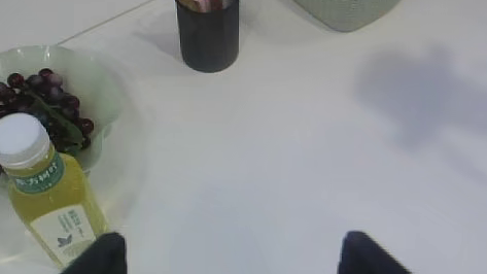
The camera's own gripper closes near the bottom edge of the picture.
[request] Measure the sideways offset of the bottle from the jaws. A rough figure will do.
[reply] That's 15 centimetres left.
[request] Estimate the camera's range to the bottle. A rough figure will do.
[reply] Close to 42 centimetres.
